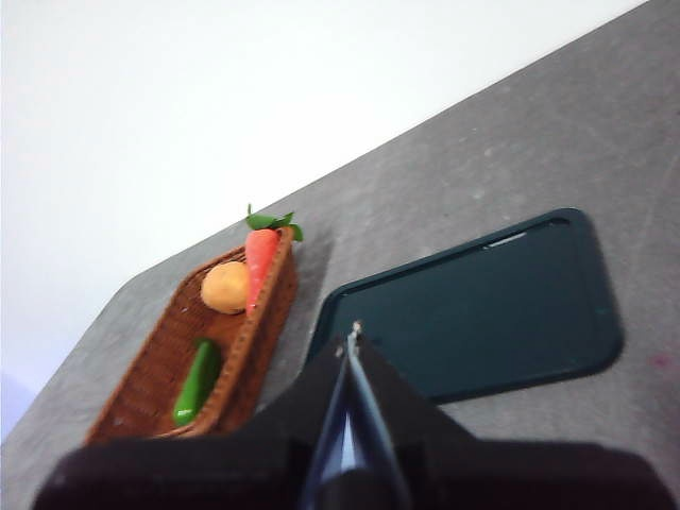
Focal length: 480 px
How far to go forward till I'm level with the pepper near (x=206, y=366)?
About 12.7 inches, forward only.
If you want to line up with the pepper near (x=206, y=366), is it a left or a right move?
The answer is left.
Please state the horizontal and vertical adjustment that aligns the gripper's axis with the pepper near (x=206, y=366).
It's 5.8 inches left and 8.6 inches down.
